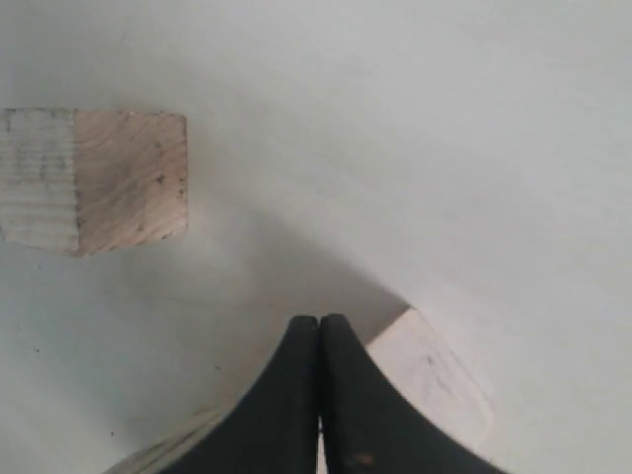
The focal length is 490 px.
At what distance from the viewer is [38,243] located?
176 millimetres

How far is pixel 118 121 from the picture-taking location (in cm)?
17.2

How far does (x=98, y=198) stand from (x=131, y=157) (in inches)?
0.78

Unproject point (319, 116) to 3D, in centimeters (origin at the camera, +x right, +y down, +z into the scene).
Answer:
(0.2, -3.5, 16.6)

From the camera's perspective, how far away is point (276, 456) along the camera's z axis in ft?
0.209

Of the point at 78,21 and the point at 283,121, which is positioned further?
the point at 78,21

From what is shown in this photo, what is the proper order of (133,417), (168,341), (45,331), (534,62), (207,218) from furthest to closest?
(45,331)
(133,417)
(168,341)
(207,218)
(534,62)

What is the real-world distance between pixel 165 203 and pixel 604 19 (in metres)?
0.155

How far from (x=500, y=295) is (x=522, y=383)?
0.026 metres

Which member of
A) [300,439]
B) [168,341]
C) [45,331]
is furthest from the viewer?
[45,331]

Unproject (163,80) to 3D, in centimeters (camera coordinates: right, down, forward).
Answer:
(-6.2, -5.7, 20.1)

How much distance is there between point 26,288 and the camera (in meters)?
0.280

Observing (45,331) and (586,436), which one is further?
(45,331)

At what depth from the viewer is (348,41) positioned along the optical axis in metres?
0.157

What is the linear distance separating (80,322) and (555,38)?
24.7cm

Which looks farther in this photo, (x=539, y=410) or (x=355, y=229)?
(x=355, y=229)

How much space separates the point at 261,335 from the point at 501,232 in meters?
0.100

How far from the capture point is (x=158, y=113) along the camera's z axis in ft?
0.673

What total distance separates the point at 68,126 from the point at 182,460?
129mm

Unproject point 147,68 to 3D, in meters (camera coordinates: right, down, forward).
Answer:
(-0.070, -0.063, 0.205)

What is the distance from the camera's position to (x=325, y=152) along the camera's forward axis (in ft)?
0.546

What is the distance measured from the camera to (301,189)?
0.173 m

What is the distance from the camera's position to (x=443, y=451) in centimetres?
6.5
